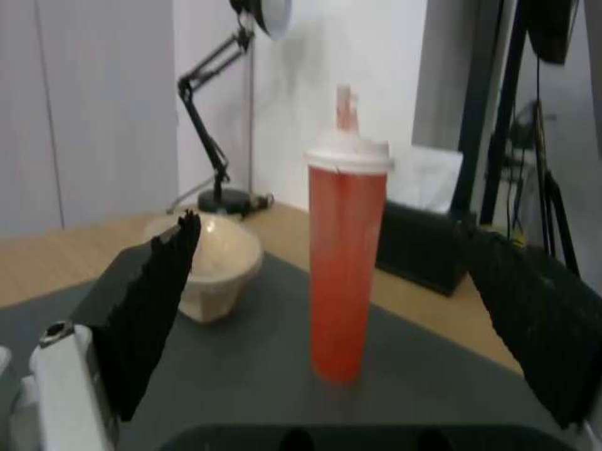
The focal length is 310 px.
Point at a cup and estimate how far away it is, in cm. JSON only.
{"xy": [350, 166], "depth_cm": 26.3}
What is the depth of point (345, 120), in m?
0.266
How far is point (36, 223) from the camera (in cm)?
91.9
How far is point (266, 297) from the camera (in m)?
0.473
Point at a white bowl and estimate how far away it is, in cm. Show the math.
Position in the image: (229, 255)
Edges: (212, 321), (234, 222)
Span in pixels = sqrt((234 - 212)^2 + (321 - 222)^2) = 101 px
Real span ≈ 14.5 cm
Depth = focal length * real span / span in pixels = 310 * 14.5 / 101 = 44.5 cm
